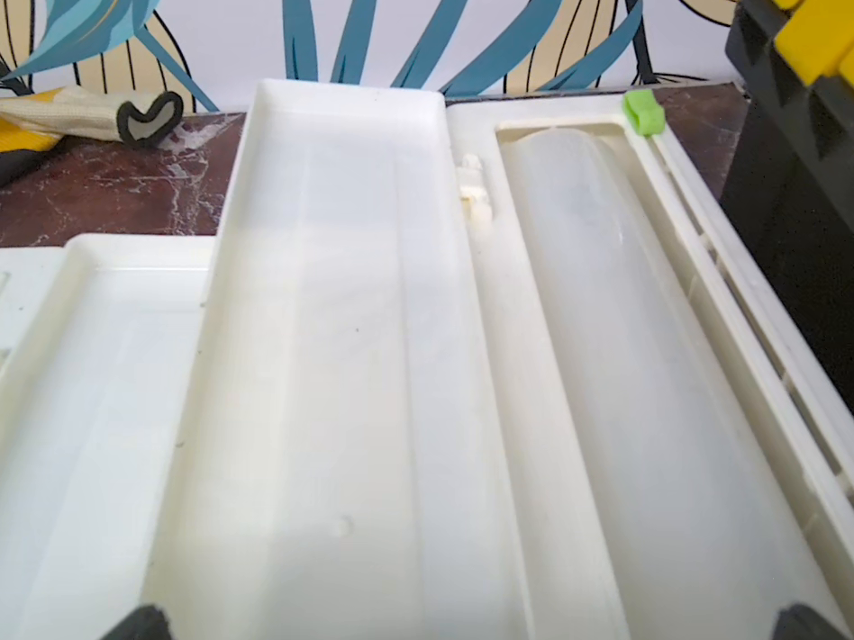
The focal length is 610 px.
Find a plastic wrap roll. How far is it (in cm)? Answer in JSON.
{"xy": [708, 552], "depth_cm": 14.2}
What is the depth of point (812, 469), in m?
0.148
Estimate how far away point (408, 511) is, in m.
0.140
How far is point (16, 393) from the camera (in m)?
0.159
